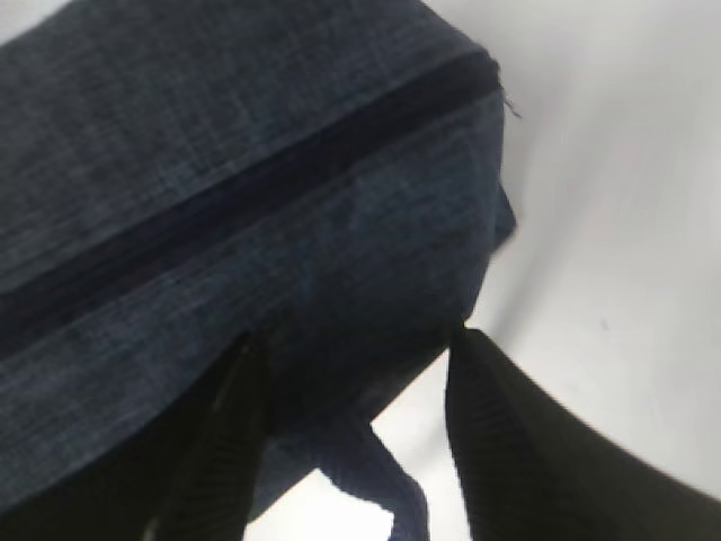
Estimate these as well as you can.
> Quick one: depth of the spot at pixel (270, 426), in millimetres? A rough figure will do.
Approx. 132 mm
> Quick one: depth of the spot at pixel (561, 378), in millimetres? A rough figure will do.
Approx. 265 mm
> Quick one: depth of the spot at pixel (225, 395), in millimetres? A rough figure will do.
Approx. 89 mm
